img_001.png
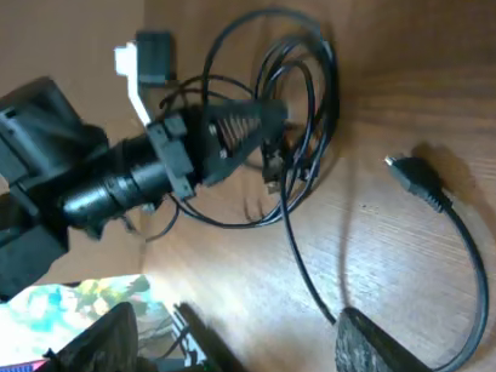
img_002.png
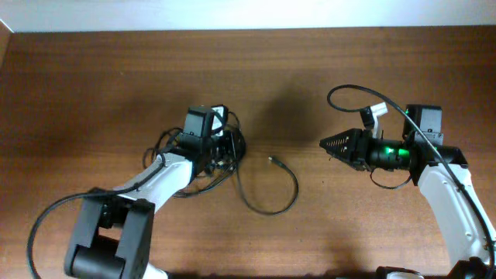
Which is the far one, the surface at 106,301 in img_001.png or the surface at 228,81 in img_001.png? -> surface at 106,301 in img_001.png
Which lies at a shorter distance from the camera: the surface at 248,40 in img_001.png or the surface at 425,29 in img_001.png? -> surface at 425,29 in img_001.png
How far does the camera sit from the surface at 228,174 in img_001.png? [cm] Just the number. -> 32.2
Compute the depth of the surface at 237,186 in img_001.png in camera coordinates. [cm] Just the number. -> 51.4
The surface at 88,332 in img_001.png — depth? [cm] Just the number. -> 7.5
